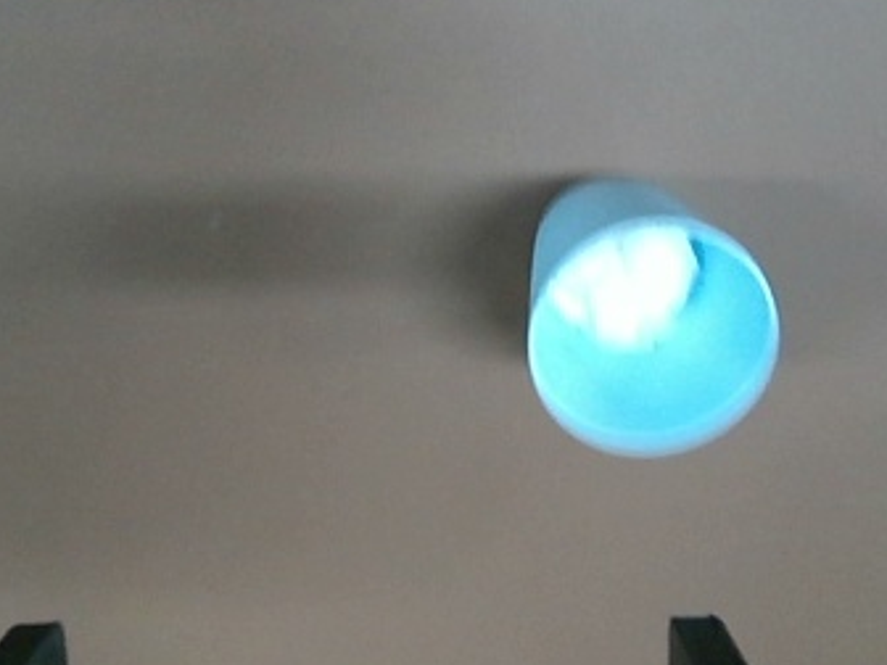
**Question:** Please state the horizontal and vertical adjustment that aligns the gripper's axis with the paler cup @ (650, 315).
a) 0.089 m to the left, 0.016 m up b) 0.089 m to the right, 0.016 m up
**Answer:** b

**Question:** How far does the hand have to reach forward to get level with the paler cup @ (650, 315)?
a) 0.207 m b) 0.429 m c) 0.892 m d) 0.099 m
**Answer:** a

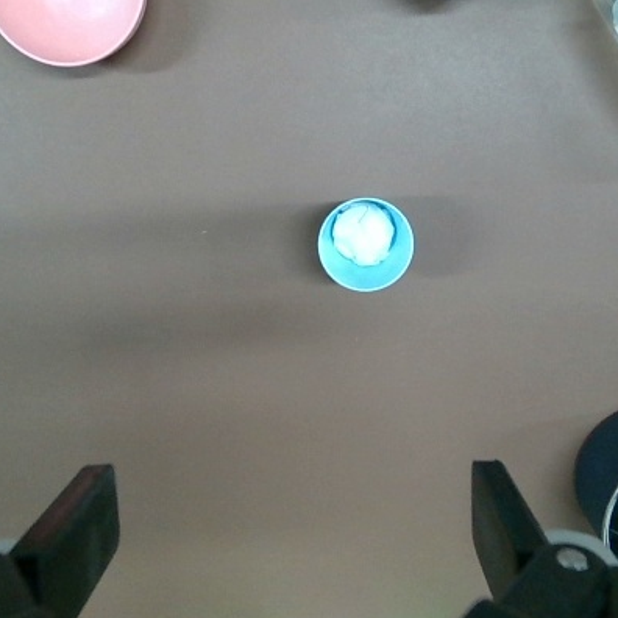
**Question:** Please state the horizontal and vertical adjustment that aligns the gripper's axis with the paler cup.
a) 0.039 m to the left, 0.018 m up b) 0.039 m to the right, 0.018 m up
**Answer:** b

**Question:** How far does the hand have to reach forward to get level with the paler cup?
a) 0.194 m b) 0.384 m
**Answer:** b

